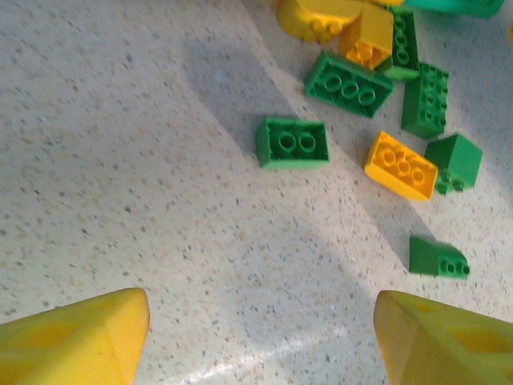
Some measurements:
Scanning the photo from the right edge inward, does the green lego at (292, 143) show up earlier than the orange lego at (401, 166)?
no
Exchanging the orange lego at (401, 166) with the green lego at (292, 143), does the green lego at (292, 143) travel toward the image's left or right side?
right
